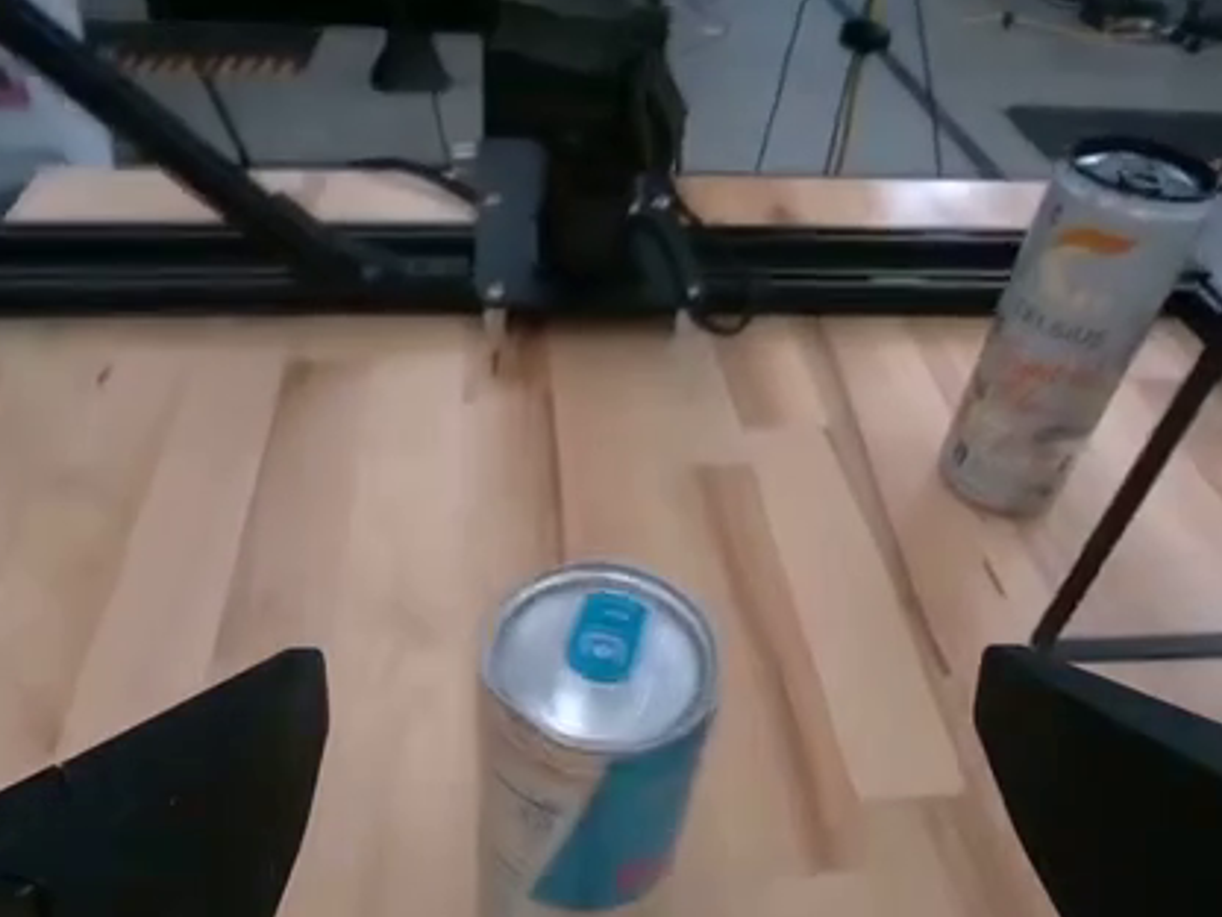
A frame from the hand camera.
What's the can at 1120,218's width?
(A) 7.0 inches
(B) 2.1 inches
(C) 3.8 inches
B
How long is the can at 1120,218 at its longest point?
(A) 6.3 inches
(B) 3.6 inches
A
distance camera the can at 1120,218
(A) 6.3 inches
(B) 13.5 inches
B
